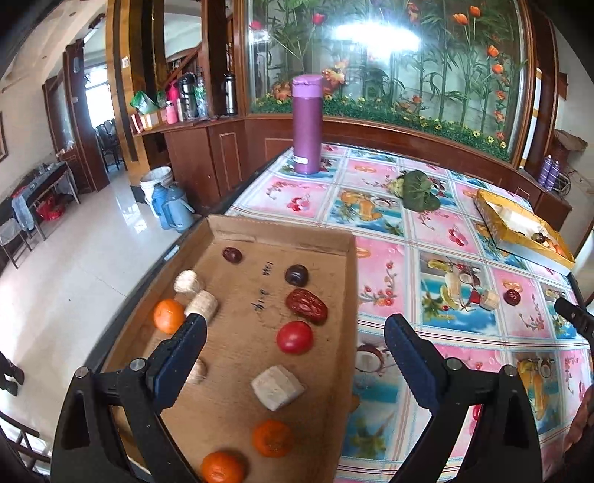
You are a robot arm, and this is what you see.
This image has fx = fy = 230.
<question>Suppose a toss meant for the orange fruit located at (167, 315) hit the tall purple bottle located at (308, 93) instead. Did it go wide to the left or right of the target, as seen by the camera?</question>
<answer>Right.</answer>
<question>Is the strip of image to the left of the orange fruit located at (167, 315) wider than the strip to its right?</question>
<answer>No.</answer>
